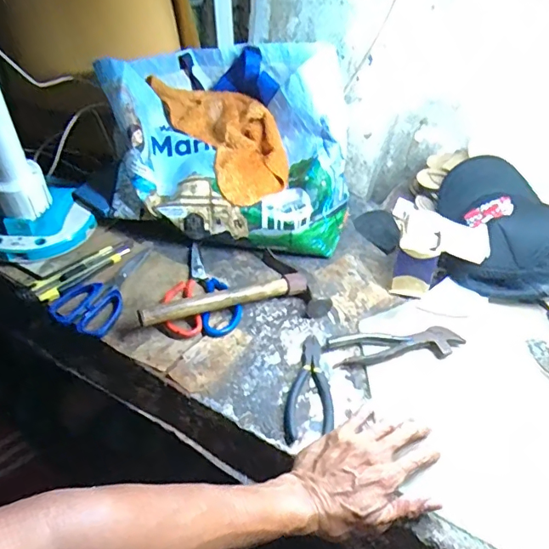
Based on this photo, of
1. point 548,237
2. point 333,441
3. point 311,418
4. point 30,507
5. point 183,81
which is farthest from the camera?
point 183,81

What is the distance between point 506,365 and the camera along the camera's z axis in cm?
66.4

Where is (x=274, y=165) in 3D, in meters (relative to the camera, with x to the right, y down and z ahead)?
(-0.001, -0.167, 0.743)

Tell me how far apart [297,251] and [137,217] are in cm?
24.5

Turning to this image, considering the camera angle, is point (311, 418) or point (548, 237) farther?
point (548, 237)

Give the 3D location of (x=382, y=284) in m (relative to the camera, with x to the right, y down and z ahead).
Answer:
(0.169, 0.015, 0.757)

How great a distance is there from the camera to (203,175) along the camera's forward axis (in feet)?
2.344

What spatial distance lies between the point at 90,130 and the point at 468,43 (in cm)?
67.7

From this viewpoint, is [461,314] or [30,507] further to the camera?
[461,314]

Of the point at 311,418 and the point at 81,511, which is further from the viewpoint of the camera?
the point at 311,418

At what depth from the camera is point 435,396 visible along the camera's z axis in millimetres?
621

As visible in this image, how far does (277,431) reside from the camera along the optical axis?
0.558 meters

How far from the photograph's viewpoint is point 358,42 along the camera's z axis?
82.7cm

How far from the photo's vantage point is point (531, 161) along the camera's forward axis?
2.896 ft

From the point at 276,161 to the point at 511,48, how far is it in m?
0.444

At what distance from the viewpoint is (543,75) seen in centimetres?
81.9

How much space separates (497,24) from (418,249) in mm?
420

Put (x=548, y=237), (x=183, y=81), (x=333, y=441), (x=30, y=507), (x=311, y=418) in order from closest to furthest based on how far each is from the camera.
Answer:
(x=30, y=507), (x=333, y=441), (x=311, y=418), (x=548, y=237), (x=183, y=81)

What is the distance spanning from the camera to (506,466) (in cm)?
56.5

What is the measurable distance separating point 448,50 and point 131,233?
1.987 ft

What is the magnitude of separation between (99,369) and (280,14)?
689 millimetres

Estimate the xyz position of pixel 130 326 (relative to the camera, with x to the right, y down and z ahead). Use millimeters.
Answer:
(-189, 69, 639)

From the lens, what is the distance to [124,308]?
2.131ft
